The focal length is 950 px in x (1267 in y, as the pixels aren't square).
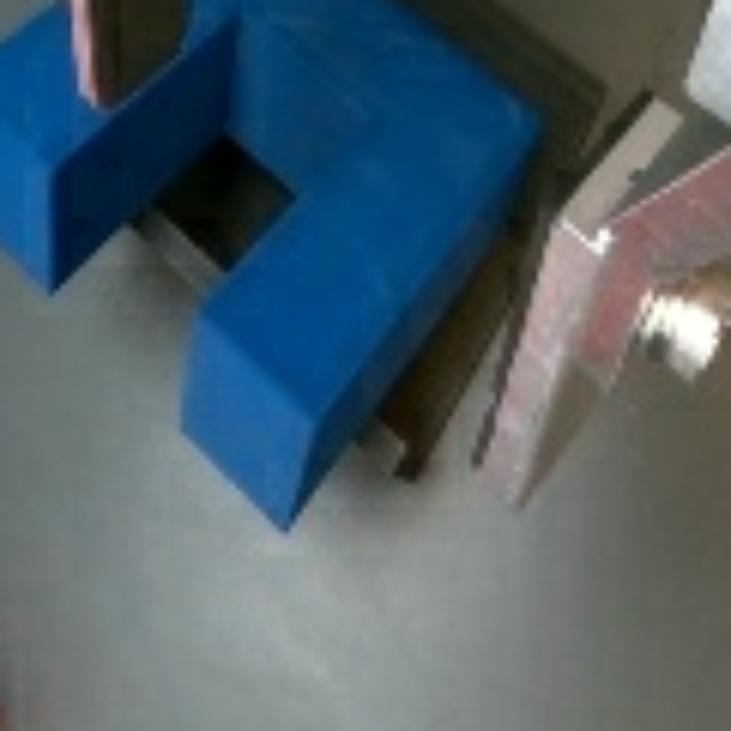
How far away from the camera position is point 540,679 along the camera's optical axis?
26.1cm

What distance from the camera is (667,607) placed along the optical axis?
0.259 metres

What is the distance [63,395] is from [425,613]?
4.81 inches

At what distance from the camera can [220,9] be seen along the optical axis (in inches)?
9.15

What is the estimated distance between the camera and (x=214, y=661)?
275 mm

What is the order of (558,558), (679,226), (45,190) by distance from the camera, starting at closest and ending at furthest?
(679,226) → (45,190) → (558,558)

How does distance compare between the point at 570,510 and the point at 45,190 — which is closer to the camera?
the point at 45,190

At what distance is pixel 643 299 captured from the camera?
0.373ft

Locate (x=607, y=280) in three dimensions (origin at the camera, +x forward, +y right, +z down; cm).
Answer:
(11.4, 2.7, -0.7)

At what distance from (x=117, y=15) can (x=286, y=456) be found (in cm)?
7.8

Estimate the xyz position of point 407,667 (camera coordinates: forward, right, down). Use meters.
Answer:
(0.267, 0.011, 0.064)

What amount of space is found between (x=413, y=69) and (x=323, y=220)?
5.0cm

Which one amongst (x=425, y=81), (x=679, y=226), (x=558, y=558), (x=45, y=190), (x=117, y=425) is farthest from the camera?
(x=117, y=425)

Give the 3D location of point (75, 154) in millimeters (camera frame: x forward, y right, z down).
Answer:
(199, -62, -34)

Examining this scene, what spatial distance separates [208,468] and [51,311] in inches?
2.56

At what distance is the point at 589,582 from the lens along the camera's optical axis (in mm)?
262

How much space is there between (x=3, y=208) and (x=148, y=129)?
3.7 cm

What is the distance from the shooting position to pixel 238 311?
189 mm

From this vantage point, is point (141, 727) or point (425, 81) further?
point (141, 727)

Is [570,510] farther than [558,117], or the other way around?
[570,510]

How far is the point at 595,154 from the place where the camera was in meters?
0.118

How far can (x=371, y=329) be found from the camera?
196 millimetres

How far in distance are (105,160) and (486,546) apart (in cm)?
13.0
